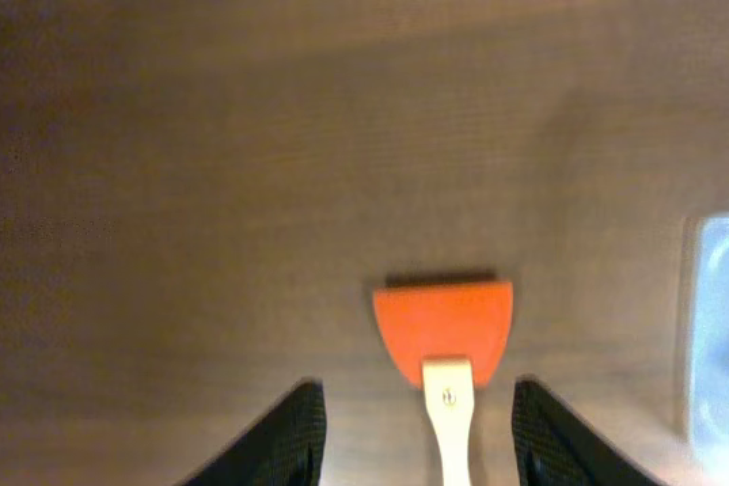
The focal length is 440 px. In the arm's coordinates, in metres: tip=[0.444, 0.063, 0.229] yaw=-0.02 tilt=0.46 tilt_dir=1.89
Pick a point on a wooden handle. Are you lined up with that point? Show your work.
Wooden handle: pixel (450, 393)
Spot straight below the gripper: (471, 285)
Offset right in the image ≈ -0.014 m
Offset up in the image ≈ -0.079 m
Image right, in the arm's axes = (cos(yaw), sin(yaw)) = (cos(-0.02), sin(-0.02)) = (1.000, -0.020)
Image up, in the arm's axes = (-sin(yaw), cos(yaw)) = (0.020, 1.000)
Move = offset right × image right + offset up × image up = -0.014 × (1.000, -0.020) + (-0.079) × (0.020, 1.000) = (-0.016, -0.079) m
Goal = tip + move = (0.444, 0.063) + (-0.016, -0.079) = (0.428, -0.016) m
Distance to move = √((-0.016)² + (-0.079)²) = 0.081 m
Lined up (within 0.02 m)? 0.081 ≥ 0.02, so no
